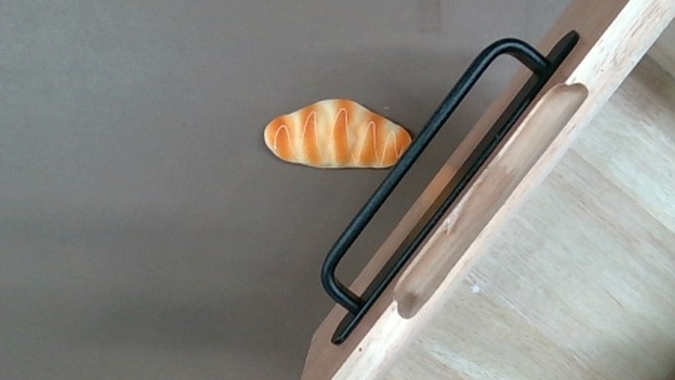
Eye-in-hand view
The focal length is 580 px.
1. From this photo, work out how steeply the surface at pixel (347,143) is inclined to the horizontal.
8 deg
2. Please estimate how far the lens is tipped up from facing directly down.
7 deg
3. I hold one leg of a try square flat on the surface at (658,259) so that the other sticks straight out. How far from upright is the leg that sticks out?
4 deg
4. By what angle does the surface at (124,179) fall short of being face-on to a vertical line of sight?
0 deg
